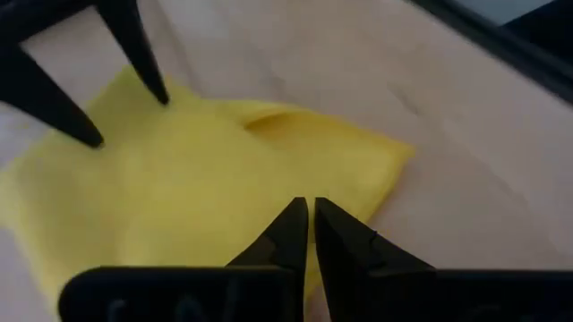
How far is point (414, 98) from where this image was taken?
15.5 centimetres

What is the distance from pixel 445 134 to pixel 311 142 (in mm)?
66

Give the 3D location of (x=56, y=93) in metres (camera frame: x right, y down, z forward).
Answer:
(-0.109, -0.033, 0.135)

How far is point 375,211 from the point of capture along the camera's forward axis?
13.1cm

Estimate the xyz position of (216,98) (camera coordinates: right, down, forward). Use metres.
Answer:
(-0.046, -0.042, 0.186)

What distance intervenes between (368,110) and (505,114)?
0.065 m

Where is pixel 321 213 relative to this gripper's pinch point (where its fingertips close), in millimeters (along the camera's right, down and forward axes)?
(0, -4, -20)

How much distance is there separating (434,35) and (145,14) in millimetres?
240

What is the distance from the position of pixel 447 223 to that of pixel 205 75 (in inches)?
6.77

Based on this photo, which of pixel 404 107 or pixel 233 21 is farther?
pixel 233 21

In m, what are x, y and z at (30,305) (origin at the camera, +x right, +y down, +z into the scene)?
(-0.130, 0.072, 0.145)

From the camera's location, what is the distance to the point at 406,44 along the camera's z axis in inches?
6.87

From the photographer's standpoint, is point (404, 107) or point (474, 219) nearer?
point (474, 219)

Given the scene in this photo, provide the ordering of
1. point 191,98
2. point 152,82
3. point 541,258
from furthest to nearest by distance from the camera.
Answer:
point 191,98 > point 152,82 > point 541,258

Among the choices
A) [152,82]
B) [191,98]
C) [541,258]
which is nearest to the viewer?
[541,258]

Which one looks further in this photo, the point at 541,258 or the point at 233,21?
the point at 233,21

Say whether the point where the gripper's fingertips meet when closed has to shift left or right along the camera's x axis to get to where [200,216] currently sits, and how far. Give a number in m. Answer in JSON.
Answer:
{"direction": "left", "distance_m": 0.053}

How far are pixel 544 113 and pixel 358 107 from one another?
8.6cm

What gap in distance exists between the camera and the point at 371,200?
0.130 meters

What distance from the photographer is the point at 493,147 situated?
0.133 metres

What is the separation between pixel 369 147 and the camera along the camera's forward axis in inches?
5.64

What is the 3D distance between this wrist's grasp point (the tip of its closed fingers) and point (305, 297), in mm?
37

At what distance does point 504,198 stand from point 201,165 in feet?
0.468

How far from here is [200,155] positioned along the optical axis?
6.29 inches

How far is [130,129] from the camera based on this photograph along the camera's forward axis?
182mm

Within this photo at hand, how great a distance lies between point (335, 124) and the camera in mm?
153

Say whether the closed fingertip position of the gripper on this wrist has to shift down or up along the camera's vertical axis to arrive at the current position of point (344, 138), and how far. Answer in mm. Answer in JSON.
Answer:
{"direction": "up", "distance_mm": 32}
